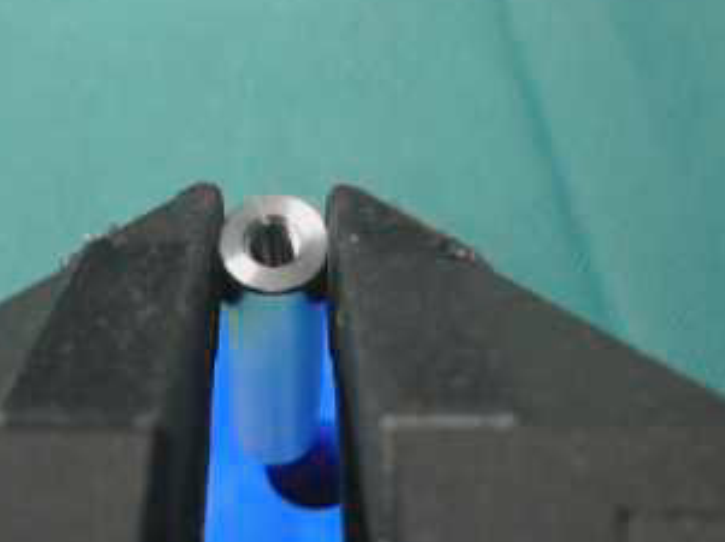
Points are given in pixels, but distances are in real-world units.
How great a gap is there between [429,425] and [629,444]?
0.040 feet

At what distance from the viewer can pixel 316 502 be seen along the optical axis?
0.215m

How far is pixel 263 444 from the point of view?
0.557ft

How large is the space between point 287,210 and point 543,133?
6.50 inches

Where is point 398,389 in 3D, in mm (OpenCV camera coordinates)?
(2, 8, 106)

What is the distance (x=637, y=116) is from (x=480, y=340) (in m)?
0.198

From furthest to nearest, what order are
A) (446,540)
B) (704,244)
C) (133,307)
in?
(704,244) > (133,307) > (446,540)

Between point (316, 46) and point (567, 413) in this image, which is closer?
point (567, 413)

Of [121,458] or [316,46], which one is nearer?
[121,458]

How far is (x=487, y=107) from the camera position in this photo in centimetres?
30.1

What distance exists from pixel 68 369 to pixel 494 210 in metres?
0.191

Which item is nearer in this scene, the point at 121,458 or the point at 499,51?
the point at 121,458

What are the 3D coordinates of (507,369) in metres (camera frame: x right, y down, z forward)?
(0.010, 0.007, 0.106)

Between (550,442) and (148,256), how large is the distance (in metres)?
0.044

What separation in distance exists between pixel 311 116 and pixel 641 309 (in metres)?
0.071

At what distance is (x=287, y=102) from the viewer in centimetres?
30.0

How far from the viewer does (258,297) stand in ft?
0.451

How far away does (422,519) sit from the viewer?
9.0 cm

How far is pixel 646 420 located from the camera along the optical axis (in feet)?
0.323

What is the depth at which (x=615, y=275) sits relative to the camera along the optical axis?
0.932ft

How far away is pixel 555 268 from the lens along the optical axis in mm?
284

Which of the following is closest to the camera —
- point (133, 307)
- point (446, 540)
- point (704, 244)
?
point (446, 540)

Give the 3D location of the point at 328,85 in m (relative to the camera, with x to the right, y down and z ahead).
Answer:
(-0.006, -0.036, 0.302)
